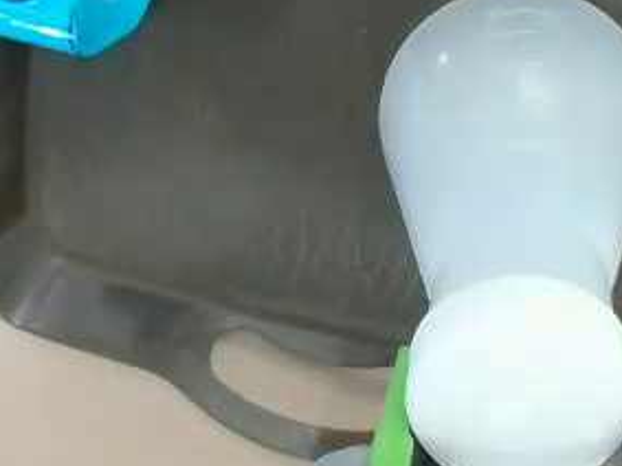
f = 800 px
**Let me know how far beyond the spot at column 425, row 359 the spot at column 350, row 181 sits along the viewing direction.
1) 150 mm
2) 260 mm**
1

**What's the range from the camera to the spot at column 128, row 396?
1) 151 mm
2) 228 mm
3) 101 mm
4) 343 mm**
4

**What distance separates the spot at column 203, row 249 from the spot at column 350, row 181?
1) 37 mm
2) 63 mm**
2

